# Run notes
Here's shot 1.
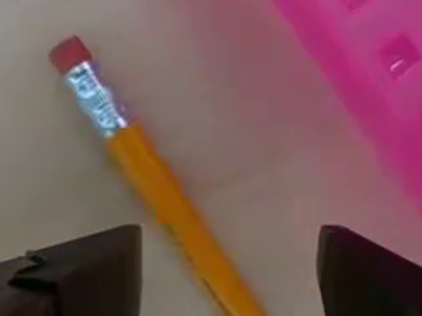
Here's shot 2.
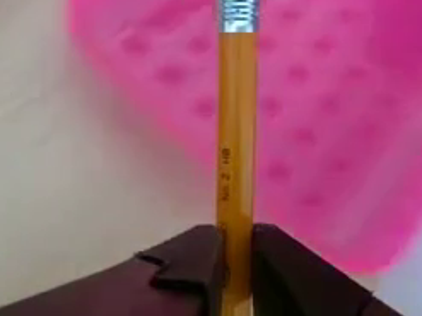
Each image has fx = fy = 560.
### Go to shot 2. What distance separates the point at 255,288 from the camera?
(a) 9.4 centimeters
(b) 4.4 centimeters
a

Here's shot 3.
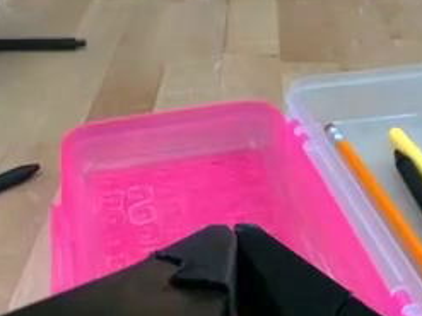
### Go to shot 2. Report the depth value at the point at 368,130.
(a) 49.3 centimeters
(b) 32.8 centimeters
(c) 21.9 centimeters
c

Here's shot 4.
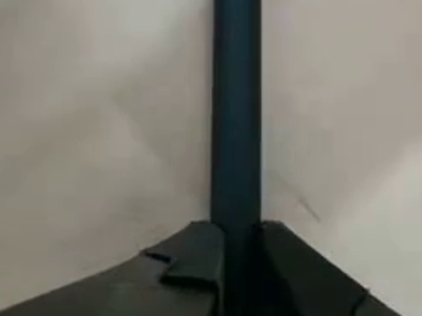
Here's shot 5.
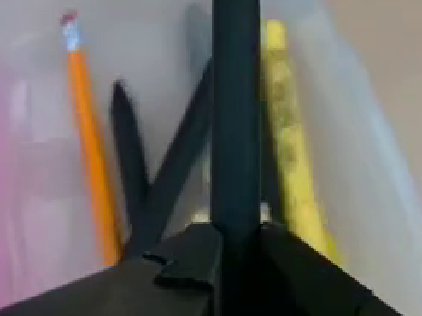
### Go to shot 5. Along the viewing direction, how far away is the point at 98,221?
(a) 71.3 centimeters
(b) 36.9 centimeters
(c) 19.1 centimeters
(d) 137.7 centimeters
c

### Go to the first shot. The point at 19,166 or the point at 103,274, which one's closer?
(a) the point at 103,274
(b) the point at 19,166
a

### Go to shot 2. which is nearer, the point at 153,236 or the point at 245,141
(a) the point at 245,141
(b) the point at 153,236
a

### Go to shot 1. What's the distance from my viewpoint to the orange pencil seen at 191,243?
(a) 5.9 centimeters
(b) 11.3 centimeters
b

